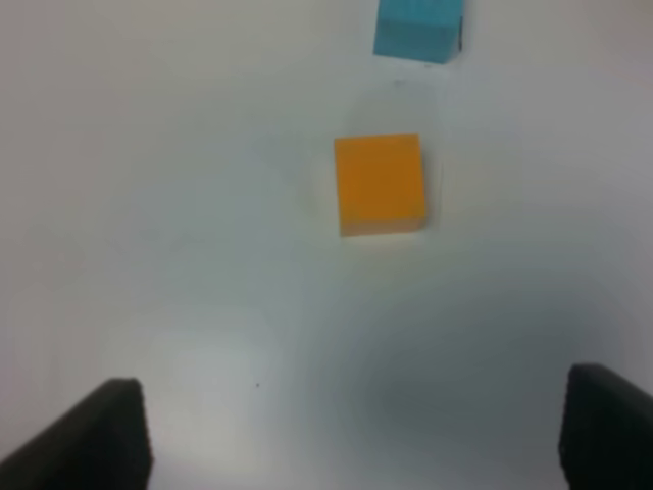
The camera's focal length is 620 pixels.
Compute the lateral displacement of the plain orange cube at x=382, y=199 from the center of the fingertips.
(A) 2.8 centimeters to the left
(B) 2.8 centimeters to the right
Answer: B
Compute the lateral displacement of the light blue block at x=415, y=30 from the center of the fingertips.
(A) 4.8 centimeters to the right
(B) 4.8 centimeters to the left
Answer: A
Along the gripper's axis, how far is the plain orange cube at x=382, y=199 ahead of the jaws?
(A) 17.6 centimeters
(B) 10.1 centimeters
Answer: A
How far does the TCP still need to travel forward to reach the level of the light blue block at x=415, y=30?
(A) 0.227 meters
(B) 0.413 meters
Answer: A
